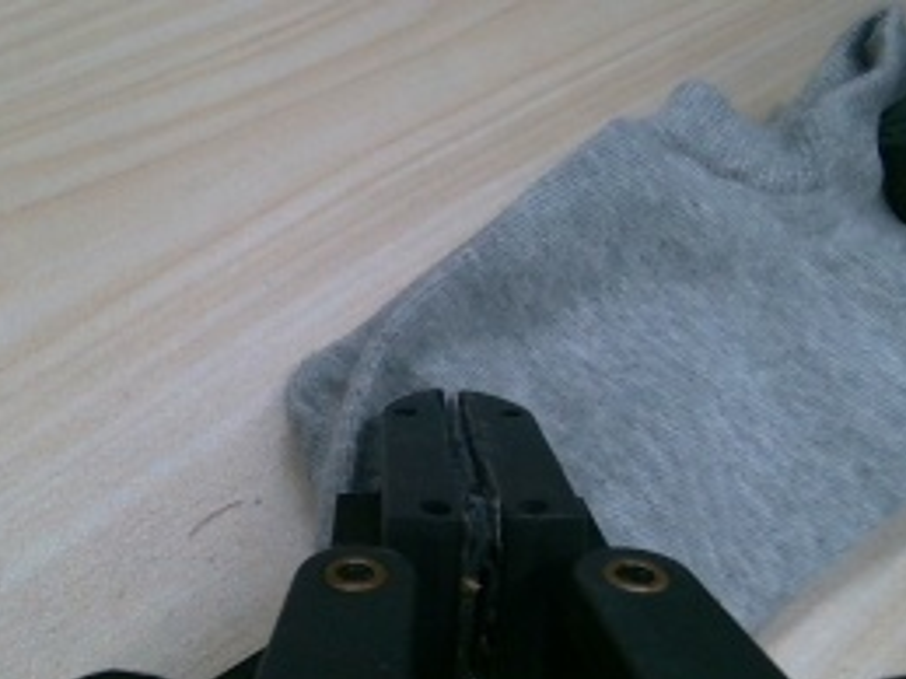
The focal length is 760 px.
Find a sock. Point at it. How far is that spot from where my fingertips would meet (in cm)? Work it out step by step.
Where the fingertips would meet: pixel (457, 463), depth ≈ 11.2 cm
Sock: pixel (736, 334), depth ≈ 12.3 cm
Ahead = object depth − fingertip depth = 12.3 − 11.2 = 1.1 cm
Right of the fingertips ≈ 4.6 cm
Down from the fingertips ≈ -2.0 cm
Straight-line distance = √(ahead² + right² + down²) = √(1.1² + 4.6² + (-2.0)²) = 5.1 cm
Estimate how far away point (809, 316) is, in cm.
12.7
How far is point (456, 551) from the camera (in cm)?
7.7
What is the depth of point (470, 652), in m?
0.081
